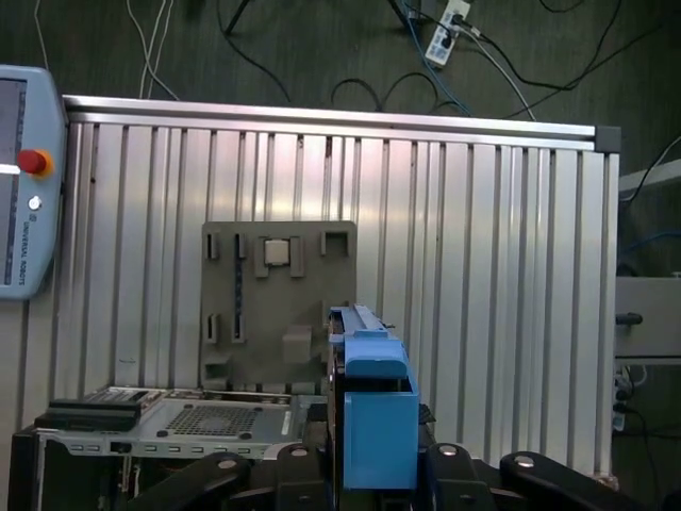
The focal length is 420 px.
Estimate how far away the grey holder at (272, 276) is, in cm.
57.0
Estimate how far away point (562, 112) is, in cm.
147.6
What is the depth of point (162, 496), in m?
0.09
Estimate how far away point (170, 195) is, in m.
0.58
